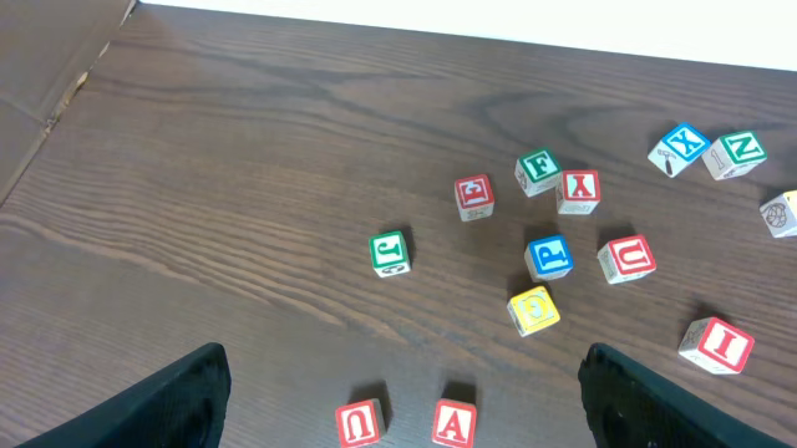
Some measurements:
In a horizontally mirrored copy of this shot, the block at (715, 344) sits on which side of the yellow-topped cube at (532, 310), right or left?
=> Left.
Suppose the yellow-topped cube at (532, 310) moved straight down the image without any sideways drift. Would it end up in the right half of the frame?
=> Yes.
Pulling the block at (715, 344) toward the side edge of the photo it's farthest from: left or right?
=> Left.
